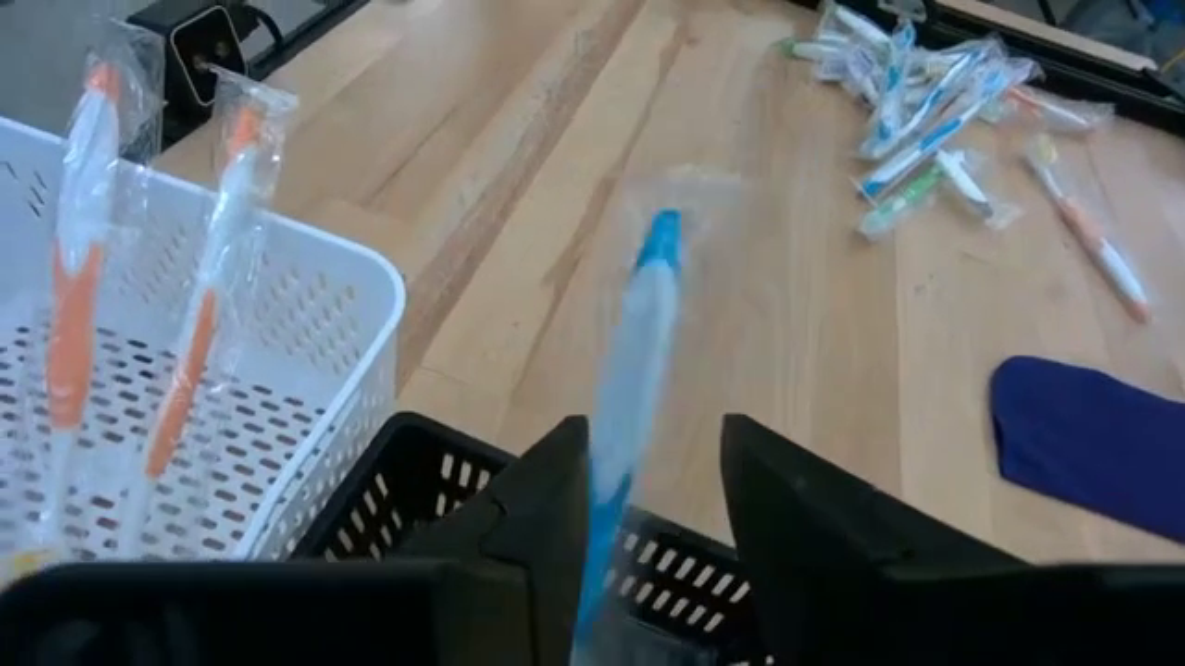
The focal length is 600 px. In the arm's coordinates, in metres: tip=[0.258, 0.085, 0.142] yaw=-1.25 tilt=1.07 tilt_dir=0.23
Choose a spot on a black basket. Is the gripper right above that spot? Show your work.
Black basket: at (426, 465)
Where the gripper would land: (560, 635)
Offset right in the image ≈ -0.053 m
Offset up in the image ≈ 0.042 m
Image right, in the arm's axes = (cos(yaw), sin(yaw)) = (cos(-1.25), sin(-1.25)) = (0.315, -0.949)
Image up, in the arm's axes = (-sin(yaw), cos(yaw)) = (0.949, 0.315)
Move = offset right × image right + offset up × image up = -0.053 × (0.315, -0.949) + 0.042 × (0.949, 0.315) = (0.023, 0.064) m
New position = tip + move = (0.258, 0.085) + (0.023, 0.064) = (0.281, 0.149) m
Length of the move = √(0.023² + 0.064²) = 0.068 m
Lined up (within 0.02 m)? 0.068 ≥ 0.02, so no
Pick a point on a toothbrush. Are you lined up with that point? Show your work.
Toothbrush: at (232, 209)
Where the gripper would land: (560, 635)
Offset right in the image ≈ -0.120 m
Offset up in the image ≈ 0.093 m
Image right, in the arm's axes = (cos(yaw), sin(yaw)) = (cos(-1.25), sin(-1.25)) = (0.315, -0.949)
Image up, in the arm's axes = (-sin(yaw), cos(yaw)) = (0.949, 0.315)
Move = offset right × image right + offset up × image up = -0.120 × (0.315, -0.949) + 0.093 × (0.949, 0.315) = (0.050, 0.143) m
New position = tip + move = (0.258, 0.085) + (0.050, 0.143) = (0.308, 0.228) m
Length of the move = √(0.050² + 0.143²) = 0.151 m
Lined up (within 0.02 m)? 0.151 ≥ 0.02, so no
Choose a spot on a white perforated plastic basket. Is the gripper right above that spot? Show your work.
White perforated plastic basket: at (302, 409)
Where the gripper would land: (560, 635)
Offset right in the image ≈ -0.113 m
Offset up in the image ≈ 0.080 m
Image right, in the arm's axes = (cos(yaw), sin(yaw)) = (cos(-1.25), sin(-1.25)) = (0.315, -0.949)
Image up, in the arm's axes = (-sin(yaw), cos(yaw)) = (0.949, 0.315)
Move = offset right × image right + offset up × image up = -0.113 × (0.315, -0.949) + 0.080 × (0.949, 0.315) = (0.040, 0.132) m
New position = tip + move = (0.258, 0.085) + (0.040, 0.132) = (0.298, 0.217) m
Length of the move = √(0.040² + 0.132²) = 0.138 m
Lined up (within 0.02 m)? 0.138 ≥ 0.02, so no
